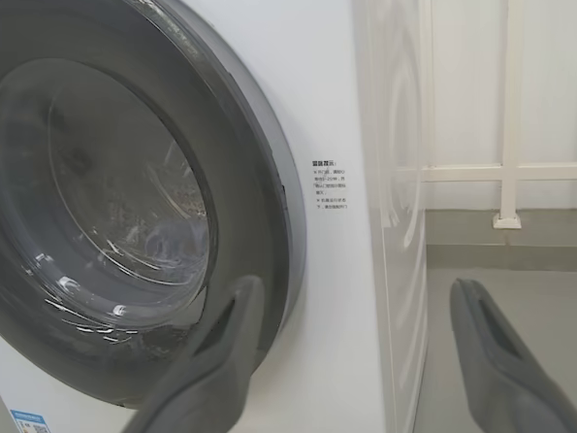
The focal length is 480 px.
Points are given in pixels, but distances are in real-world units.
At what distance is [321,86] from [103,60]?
0.193 meters

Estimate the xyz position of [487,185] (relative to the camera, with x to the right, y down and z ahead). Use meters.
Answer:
(0.570, -0.090, 1.329)

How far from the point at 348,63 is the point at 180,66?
132 mm

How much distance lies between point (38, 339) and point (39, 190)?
0.184 m

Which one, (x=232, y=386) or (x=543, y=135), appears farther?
(x=543, y=135)

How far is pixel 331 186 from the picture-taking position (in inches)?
16.98

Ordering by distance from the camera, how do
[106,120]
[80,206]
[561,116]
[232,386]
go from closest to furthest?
1. [232,386]
2. [106,120]
3. [80,206]
4. [561,116]

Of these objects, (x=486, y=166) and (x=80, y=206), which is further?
(x=486, y=166)

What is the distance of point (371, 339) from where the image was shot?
1.549ft

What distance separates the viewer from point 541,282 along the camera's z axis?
1.105 m

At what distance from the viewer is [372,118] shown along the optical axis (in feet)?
1.390

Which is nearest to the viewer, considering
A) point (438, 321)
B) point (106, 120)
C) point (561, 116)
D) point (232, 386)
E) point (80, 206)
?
point (232, 386)

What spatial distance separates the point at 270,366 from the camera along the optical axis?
1.743ft

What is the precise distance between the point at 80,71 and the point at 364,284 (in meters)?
0.368

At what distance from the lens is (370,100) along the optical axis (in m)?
0.415

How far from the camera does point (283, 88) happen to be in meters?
0.418

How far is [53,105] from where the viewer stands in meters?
0.583

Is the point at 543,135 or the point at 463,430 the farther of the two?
the point at 543,135

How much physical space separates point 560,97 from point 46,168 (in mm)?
1157

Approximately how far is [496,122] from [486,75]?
0.411 ft

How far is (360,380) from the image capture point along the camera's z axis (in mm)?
496

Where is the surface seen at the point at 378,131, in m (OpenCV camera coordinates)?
(0.083, -0.079, 0.442)

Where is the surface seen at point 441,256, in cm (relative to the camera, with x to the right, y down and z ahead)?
(40.6, 10.6, 123.1)
